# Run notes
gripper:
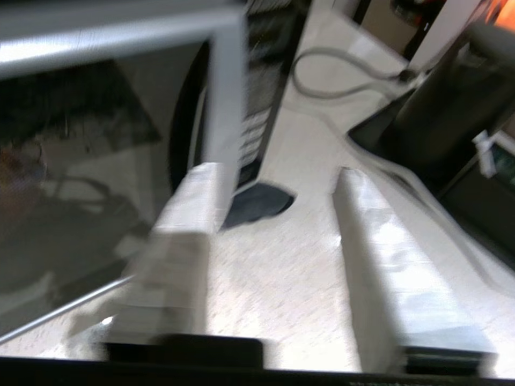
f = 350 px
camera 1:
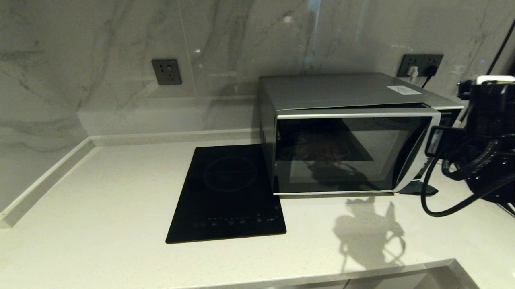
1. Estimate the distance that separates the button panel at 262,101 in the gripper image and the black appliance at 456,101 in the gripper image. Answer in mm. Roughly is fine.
289 millimeters
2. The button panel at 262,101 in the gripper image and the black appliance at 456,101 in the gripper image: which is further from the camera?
The black appliance
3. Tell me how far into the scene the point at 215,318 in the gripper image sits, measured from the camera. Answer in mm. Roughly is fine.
359 millimeters
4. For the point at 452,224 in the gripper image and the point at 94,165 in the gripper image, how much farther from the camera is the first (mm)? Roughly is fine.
272 millimeters
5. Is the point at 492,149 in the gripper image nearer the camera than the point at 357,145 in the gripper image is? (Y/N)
Y
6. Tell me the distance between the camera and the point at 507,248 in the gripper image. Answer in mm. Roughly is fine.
481 millimeters
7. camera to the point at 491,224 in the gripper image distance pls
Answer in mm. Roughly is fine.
477 millimeters
